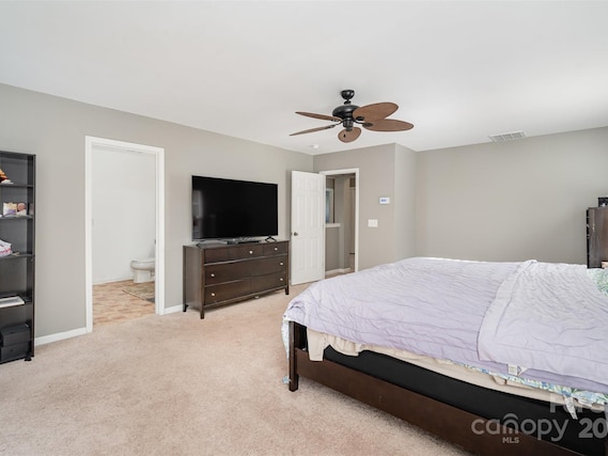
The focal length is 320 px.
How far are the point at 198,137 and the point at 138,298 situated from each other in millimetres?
2605

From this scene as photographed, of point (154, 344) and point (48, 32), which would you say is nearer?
point (48, 32)

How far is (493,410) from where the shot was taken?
1.48 meters

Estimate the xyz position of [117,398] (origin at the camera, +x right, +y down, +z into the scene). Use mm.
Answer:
(-1296, 1191, 2266)

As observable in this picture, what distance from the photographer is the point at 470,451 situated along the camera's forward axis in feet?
5.09

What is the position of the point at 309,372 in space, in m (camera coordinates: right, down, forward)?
(0.04, 1.01, 2.22)

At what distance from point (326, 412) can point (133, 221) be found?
5.73 metres

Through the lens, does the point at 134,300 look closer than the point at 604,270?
No

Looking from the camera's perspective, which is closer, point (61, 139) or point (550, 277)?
point (550, 277)

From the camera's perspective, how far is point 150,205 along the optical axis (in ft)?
21.6

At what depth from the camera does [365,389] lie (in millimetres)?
1917

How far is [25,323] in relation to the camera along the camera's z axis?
3.11m

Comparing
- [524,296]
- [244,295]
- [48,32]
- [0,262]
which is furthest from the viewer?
[244,295]

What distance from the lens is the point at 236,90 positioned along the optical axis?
10.1 feet

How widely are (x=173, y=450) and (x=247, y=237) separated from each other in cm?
334

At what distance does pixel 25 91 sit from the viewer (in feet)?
10.3

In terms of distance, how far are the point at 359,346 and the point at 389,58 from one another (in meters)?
2.12

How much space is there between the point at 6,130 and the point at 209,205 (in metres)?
2.07

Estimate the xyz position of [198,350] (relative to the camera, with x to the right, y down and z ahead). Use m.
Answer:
(-0.99, 1.16, 3.04)

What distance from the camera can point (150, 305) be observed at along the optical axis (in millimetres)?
4573

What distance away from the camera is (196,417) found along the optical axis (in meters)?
2.04

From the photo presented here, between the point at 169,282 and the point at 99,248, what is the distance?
2615 millimetres

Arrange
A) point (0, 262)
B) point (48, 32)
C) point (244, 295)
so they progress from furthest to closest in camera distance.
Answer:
point (244, 295) > point (0, 262) > point (48, 32)
